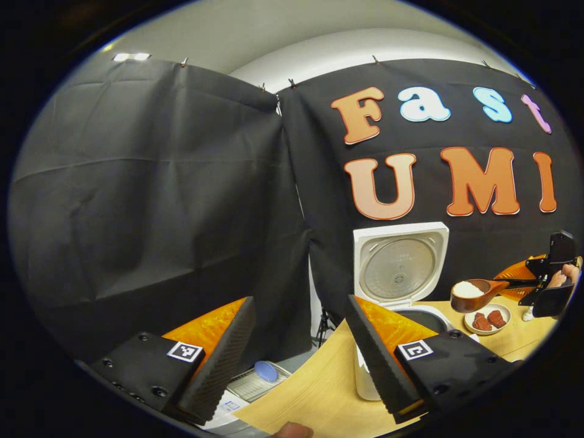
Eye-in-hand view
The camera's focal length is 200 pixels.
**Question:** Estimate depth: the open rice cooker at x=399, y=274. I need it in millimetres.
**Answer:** 411 millimetres

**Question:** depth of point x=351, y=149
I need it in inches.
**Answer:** 33.9 inches

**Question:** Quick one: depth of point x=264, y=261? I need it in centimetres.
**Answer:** 82.7 centimetres

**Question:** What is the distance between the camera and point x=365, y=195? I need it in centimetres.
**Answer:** 85.3 centimetres

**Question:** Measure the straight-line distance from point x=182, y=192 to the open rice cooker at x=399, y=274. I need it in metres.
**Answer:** 0.689 metres

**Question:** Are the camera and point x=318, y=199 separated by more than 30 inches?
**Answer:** Yes

